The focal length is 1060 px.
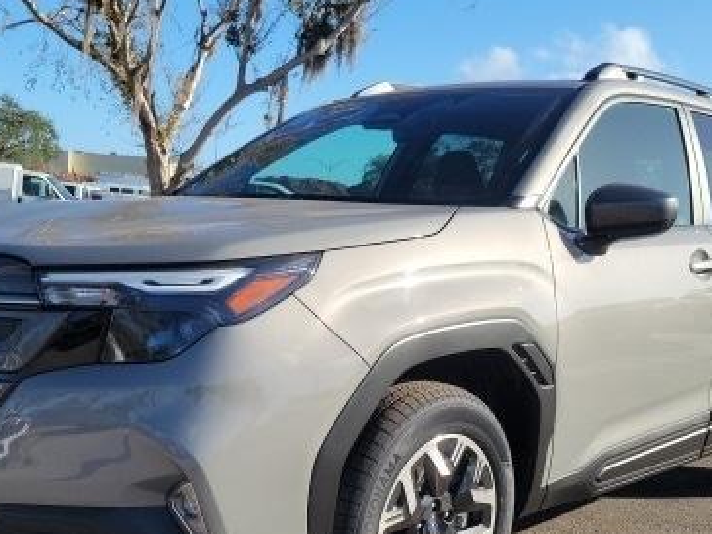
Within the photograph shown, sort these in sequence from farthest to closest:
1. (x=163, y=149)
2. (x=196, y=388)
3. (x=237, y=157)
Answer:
(x=163, y=149), (x=237, y=157), (x=196, y=388)

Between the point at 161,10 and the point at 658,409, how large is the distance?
46.5 ft

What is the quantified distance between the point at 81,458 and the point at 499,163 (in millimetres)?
1829

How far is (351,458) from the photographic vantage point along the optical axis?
2806 mm

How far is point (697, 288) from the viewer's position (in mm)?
4098

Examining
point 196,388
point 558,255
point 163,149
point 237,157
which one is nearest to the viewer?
point 196,388

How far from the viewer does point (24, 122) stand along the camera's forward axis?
79.1 m

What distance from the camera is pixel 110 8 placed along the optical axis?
1493cm

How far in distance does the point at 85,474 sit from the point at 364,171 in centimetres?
179

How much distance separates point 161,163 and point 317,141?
473 inches

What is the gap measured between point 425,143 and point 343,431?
1.53m

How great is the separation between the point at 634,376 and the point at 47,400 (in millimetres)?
2136

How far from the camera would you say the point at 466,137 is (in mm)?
3886

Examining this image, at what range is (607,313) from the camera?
3593 millimetres

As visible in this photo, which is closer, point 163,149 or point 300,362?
point 300,362

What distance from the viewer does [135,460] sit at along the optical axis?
96.1 inches

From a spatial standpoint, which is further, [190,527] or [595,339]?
[595,339]

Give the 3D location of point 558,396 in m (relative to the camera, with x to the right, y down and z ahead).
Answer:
(0.65, 0.41, 3.39)

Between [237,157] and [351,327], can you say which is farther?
[237,157]

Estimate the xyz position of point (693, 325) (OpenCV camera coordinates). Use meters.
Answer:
(1.29, 0.23, 4.07)

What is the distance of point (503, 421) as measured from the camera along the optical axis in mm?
3467

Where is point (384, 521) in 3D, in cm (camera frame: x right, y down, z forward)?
(8, 70, 288)

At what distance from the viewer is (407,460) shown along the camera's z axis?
2.89 meters
